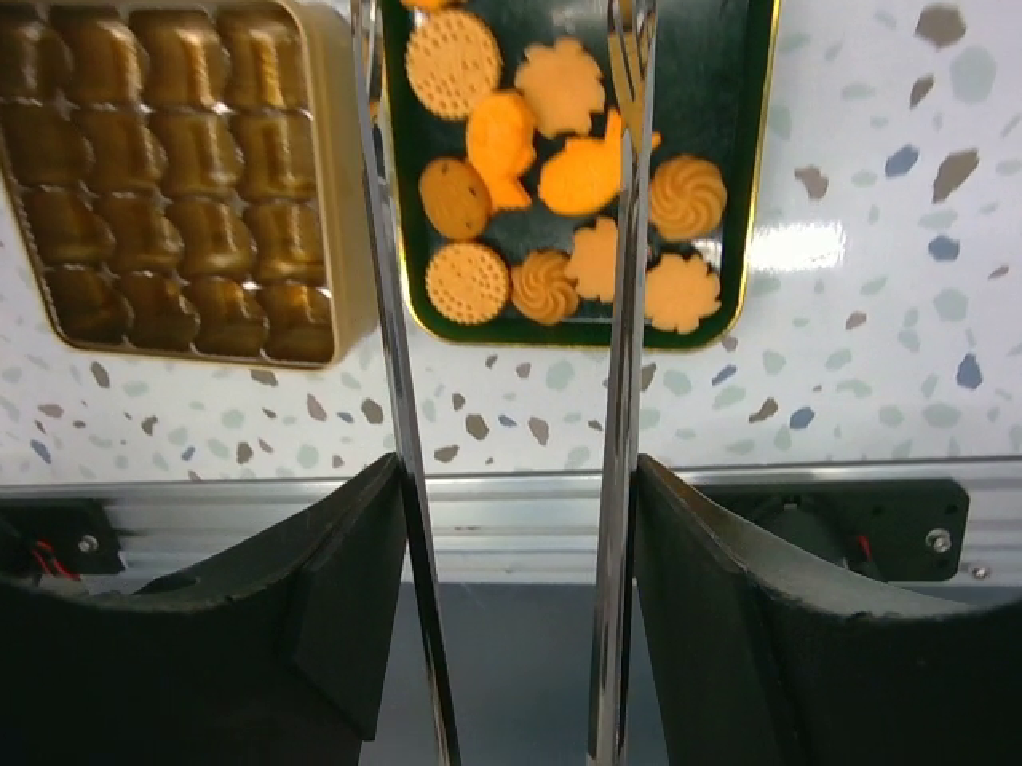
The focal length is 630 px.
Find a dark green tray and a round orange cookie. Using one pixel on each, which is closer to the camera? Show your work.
Dark green tray: at (714, 43), depth ≈ 29.4 cm
Round orange cookie: at (467, 275), depth ≈ 34.8 cm
Comparison: 29.4 < 34.8
Answer: dark green tray
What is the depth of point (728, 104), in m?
0.30
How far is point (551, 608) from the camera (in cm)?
45.8
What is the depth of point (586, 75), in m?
0.29
